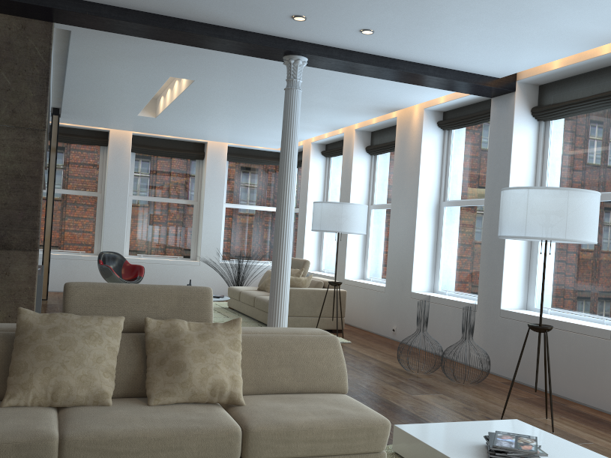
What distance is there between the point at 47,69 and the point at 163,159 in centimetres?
745

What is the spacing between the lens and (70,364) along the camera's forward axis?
10.3 feet

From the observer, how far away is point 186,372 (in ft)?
10.8

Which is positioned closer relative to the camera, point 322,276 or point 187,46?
point 187,46

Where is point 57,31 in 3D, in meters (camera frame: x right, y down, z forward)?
(-2.35, -1.87, 6.37)

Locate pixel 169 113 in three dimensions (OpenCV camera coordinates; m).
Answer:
(-2.04, -1.73, 10.06)

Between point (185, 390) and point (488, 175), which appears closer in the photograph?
point (185, 390)

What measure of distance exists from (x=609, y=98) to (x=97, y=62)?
516cm

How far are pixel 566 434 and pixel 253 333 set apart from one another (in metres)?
2.44

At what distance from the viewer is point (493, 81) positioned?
21.9 feet

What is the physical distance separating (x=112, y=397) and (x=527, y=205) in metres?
3.03

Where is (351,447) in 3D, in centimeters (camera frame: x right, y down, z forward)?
(23, 107, 322)

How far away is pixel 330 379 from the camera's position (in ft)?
12.3

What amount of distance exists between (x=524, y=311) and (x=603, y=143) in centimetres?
178

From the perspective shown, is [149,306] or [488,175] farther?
[488,175]

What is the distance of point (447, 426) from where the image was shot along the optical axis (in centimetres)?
395

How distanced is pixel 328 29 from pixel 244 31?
2.42 ft

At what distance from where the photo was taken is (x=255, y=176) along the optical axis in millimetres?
13661

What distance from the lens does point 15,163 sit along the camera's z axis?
5492 millimetres

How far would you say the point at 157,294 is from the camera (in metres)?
3.61

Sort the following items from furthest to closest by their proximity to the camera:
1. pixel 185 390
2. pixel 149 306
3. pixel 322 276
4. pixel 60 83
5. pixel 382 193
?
pixel 322 276 → pixel 382 193 → pixel 60 83 → pixel 149 306 → pixel 185 390

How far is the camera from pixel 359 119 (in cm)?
947

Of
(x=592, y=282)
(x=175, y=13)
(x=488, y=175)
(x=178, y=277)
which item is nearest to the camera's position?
(x=175, y=13)
